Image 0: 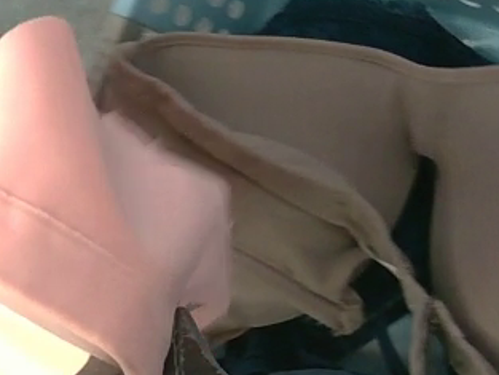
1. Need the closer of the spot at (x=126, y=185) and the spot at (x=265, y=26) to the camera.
the spot at (x=126, y=185)
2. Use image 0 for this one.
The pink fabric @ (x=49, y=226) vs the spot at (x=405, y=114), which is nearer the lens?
the pink fabric @ (x=49, y=226)
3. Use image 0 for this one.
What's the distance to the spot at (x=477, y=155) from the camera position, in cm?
24.5cm
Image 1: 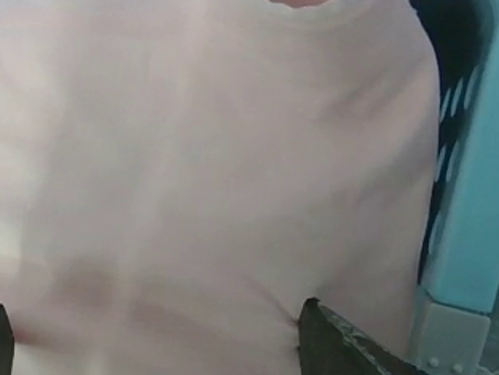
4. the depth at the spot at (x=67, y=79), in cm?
14.9cm
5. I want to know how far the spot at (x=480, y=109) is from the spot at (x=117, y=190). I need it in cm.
7.3cm
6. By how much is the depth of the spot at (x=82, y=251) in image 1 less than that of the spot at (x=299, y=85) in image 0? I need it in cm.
12.7cm
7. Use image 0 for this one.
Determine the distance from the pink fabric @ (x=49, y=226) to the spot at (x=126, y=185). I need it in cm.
1.8cm
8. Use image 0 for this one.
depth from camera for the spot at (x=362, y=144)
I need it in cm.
26.6cm
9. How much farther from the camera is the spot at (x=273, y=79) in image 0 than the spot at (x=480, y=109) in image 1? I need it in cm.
15.0cm
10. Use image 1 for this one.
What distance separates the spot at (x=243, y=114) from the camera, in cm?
14.3cm
